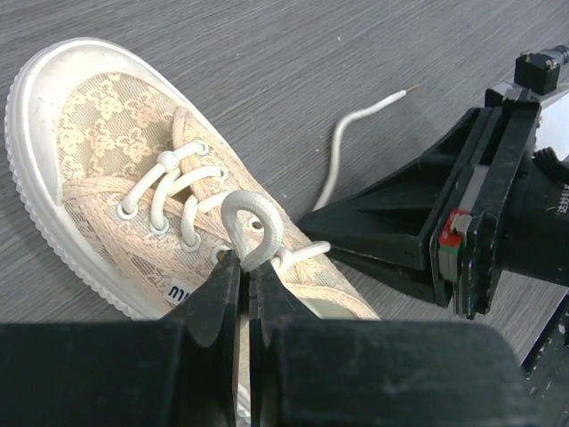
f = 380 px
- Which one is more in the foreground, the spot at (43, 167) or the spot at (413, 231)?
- the spot at (43, 167)
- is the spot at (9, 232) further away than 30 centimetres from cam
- nope
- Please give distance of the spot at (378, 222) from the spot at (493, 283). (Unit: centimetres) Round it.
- 6 centimetres
